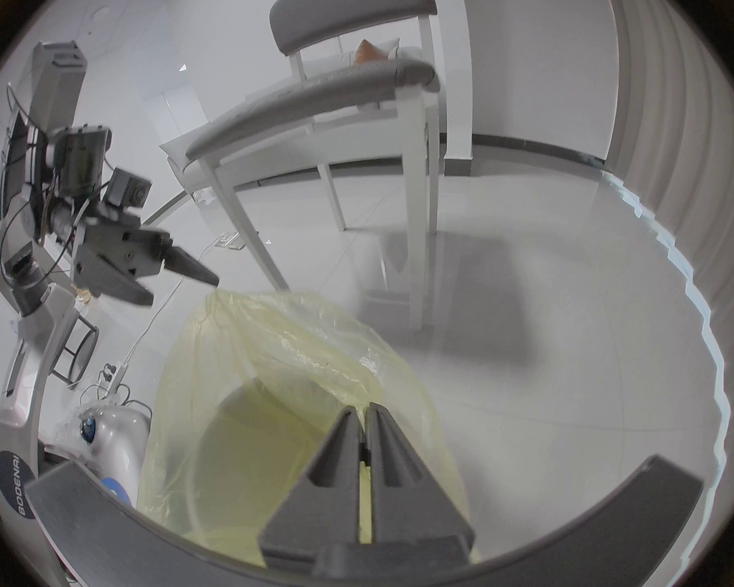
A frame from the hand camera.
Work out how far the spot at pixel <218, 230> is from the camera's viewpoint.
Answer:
about 1.107 m
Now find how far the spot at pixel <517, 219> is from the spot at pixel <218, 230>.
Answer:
about 1.543 m
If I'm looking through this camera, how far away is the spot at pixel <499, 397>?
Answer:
about 0.327 m
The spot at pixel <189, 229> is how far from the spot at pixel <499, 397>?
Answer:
about 2.075 m
